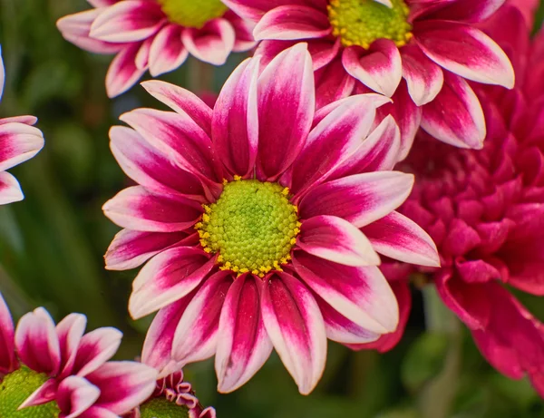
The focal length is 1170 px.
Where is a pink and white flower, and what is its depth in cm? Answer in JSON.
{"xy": [261, 220], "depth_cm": 21.2}
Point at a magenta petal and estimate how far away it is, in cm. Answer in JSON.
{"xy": [285, 111], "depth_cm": 20.8}
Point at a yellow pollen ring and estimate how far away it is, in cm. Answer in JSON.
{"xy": [250, 227], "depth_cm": 21.2}
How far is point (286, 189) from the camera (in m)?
0.216
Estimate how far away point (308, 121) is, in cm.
20.6
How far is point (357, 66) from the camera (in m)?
0.212
